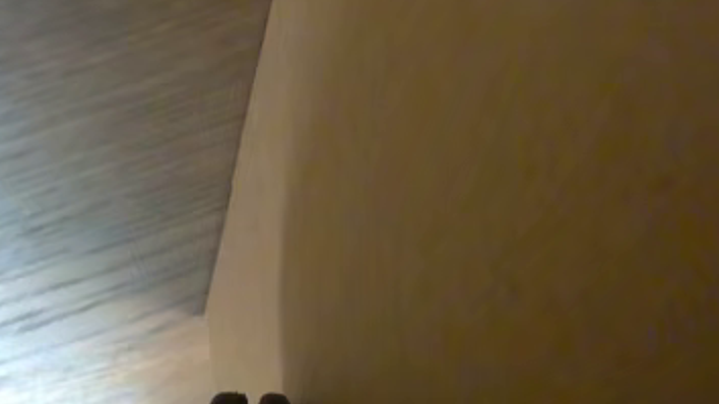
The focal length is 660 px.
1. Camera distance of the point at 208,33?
The point at 208,33 sits about 109 millimeters away.
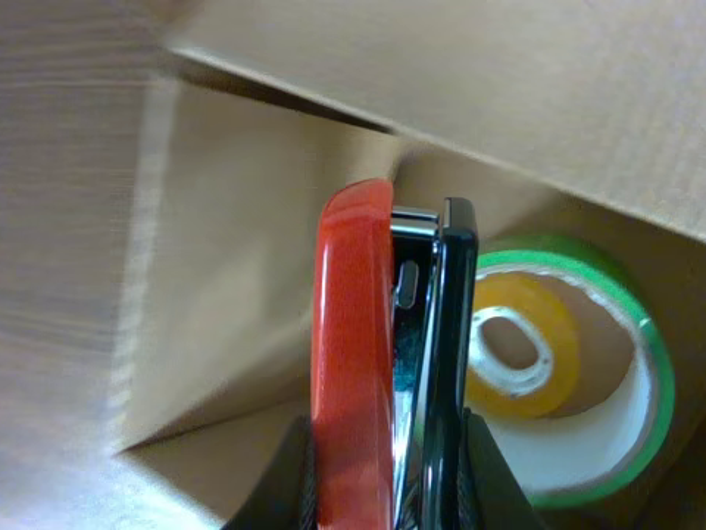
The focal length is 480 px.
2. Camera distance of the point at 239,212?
The point at 239,212 sits about 161 millimeters away.
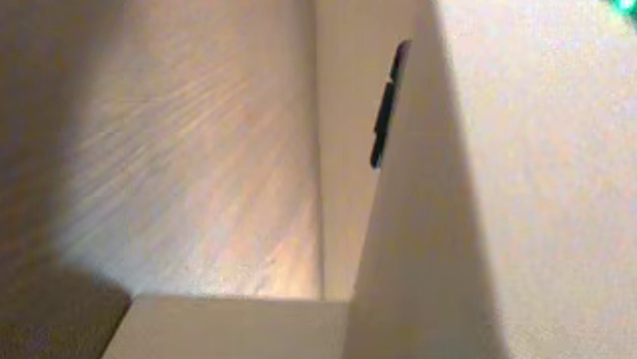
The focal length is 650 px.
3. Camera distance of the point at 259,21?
The point at 259,21 sits about 548 millimeters away.
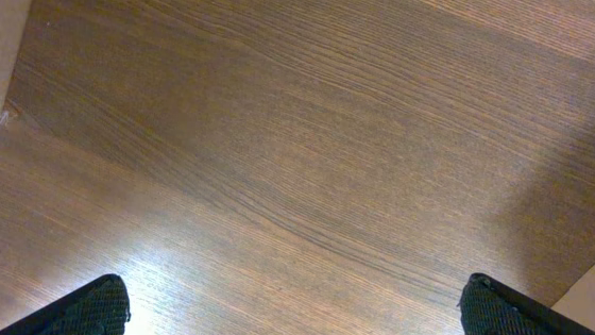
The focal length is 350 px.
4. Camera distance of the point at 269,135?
The point at 269,135 sits about 371 millimeters away.
